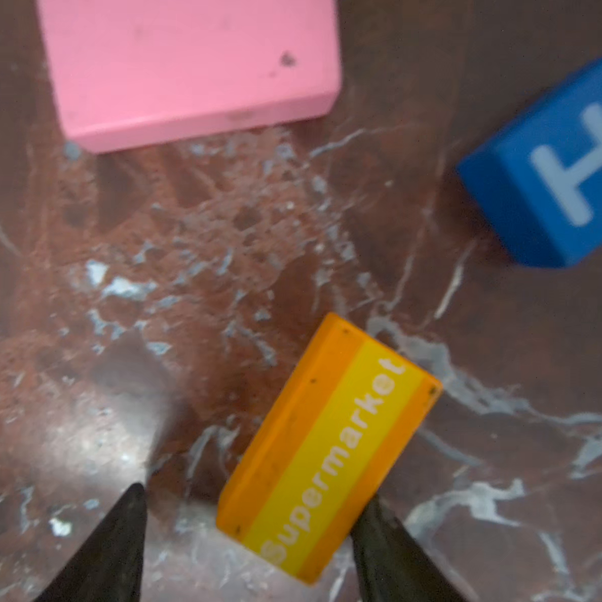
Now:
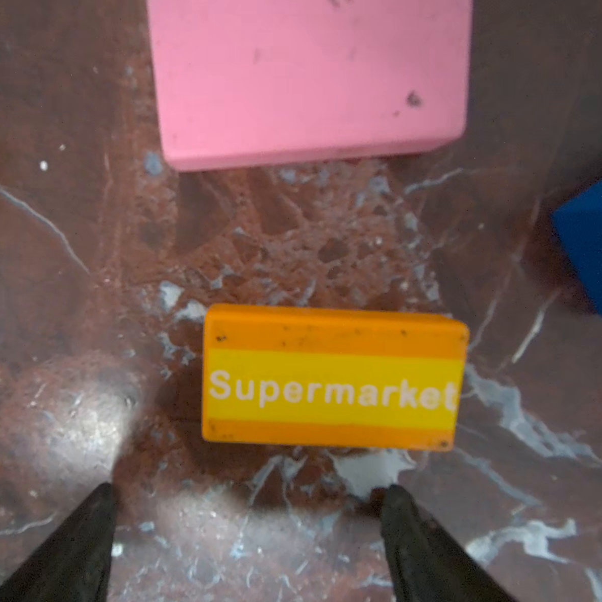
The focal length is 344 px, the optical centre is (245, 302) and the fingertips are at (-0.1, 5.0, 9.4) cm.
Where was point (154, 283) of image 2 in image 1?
[81, 261]
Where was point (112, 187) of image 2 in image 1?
[36, 174]
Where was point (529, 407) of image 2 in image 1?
[459, 363]
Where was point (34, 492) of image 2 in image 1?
out of view
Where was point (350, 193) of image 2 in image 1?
[258, 161]
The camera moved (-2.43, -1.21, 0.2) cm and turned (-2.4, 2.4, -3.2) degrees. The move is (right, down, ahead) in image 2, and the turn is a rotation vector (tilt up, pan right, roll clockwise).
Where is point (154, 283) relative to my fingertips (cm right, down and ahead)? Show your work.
In image 1: (81, 261)
Lens distortion: small
Corrected for the turn = (81, 261) rotated by (2.4, -2.4, 3.2) degrees = (65, 235)
Disparity in x = 65 - 154 = -89 px
Pixels from centre = 65 - 245 = -180 px
Depth = (focal length · move right - pixels from centre · move ahead) / disparity = (344 · (-2.43) - (-180) · 0.2) / (-89) = (-835.92 - (-36)) / (-89) = -799.92 / (-89) = 9.0 cm
Right of the camera = (x - centre x) · depth / focal length = (154 - 245) · 9.0 / 344 = -2.4 cm
Down from the camera = (y - centre y) · depth / focal length = (283 - 302) · 9.0 / 344 = -0.5 cm
Offset = (right, down, depth) - fingertips = (-2.4, -0.5, 9.0) - (-0.1, 5.0, 9.4) = (-2.3, -5.5, -0.4) cm
Between the fingers? no
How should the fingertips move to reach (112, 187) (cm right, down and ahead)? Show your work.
In image 1: (36, 174)
Lens distortion: small
Corrected for the turn = (36, 174) rotated by (2.4, -2.4, 3.2) degrees = (20, 141)
Disparity in x = 20 - 112 = -92 px
Pixels from centre = 20 - 245 = -225 px
Depth = (focal length · move right - pixels from centre · move ahead) / disparity = (344 · (-2.43) - (-225) · 0.2) / (-92) = (-835.92 - (-45)) / (-92) = -790.92 / (-92) = 8.6 cm
Right of the camera ≈ -3.3 cm
Down from the camera ≈ -2.7 cm
Offset = (right, down, depth) - fingertips = (-3.3, -2.7, 8.6) - (-0.1, 5.0, 9.4) = (-3.2, -7.7, -0.8) cm
Between the fingers? no
